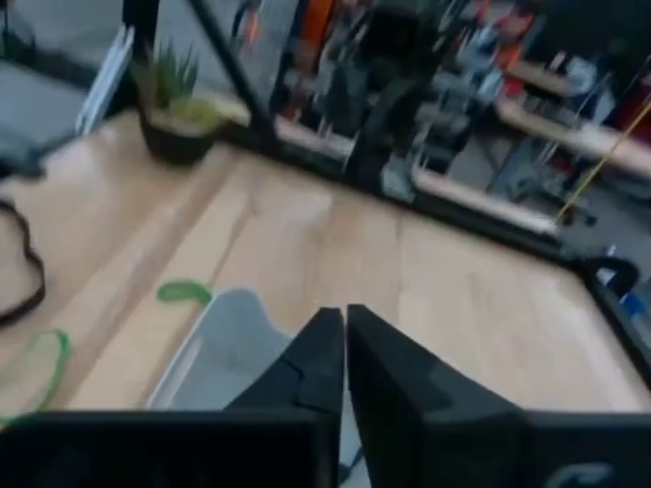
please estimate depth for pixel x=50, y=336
297 mm
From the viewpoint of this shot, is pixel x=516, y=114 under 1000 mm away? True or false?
false
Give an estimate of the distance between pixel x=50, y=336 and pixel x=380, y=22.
357 mm
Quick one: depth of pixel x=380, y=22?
372 mm
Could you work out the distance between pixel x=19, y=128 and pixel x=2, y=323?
2140 mm
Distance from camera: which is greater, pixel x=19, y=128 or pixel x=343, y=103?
pixel x=19, y=128
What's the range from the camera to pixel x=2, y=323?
291 mm
